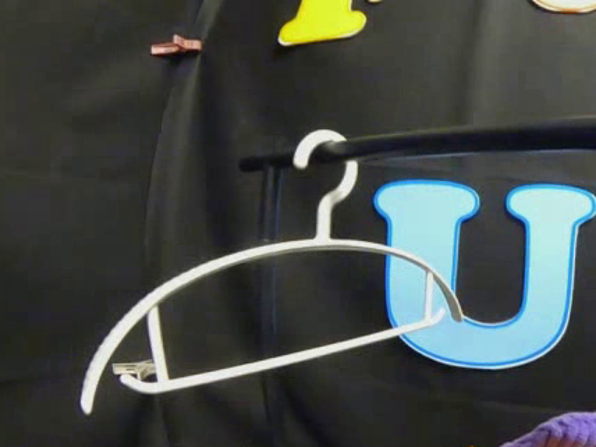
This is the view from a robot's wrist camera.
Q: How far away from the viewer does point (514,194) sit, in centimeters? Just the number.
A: 57.2
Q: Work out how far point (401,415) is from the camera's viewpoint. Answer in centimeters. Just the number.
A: 66.4
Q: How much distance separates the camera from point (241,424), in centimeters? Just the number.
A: 85.4
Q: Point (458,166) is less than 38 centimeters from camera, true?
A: Nope
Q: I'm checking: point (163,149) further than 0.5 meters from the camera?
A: Yep
